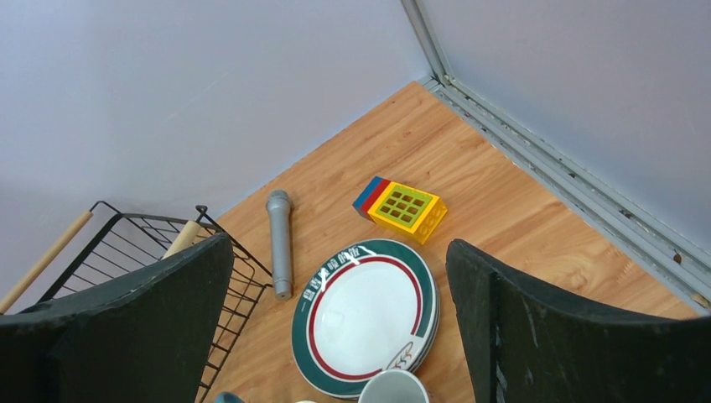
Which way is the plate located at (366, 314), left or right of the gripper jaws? Right
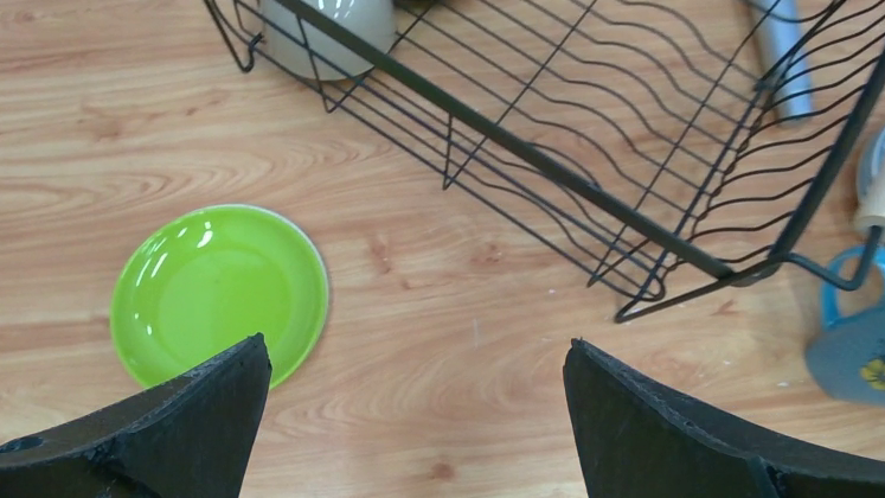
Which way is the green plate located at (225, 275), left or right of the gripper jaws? Left
